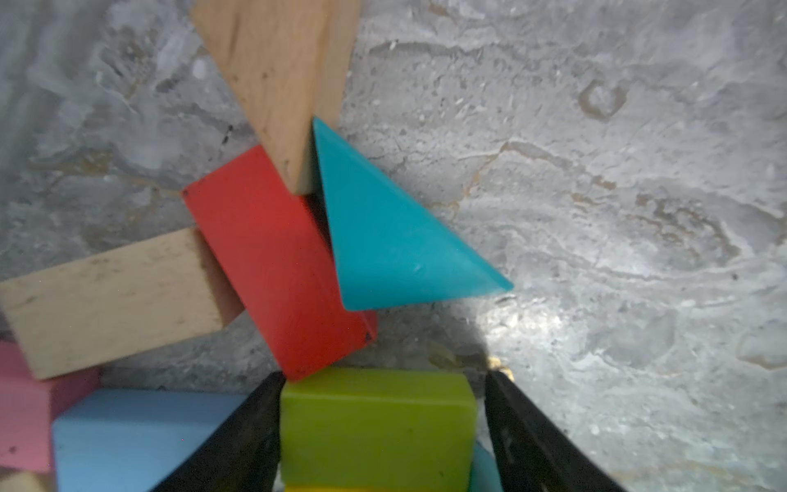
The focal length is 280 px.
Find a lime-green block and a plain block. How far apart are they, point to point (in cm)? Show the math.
Lime-green block: at (378, 427), depth ≈ 8.1 cm
Plain block: at (143, 296), depth ≈ 7.9 cm
Difference across the image ≈ 7.7 cm
Depth difference = 8.1 - 7.9 = 0.2 cm
Total distance = √(difference across the image² + depth difference²) = √(7.7² + 0.2²) = 7.7 cm
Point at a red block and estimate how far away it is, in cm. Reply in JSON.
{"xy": [258, 224], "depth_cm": 7.4}
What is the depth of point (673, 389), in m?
0.101
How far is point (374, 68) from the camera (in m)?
0.084
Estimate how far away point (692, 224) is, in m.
0.092
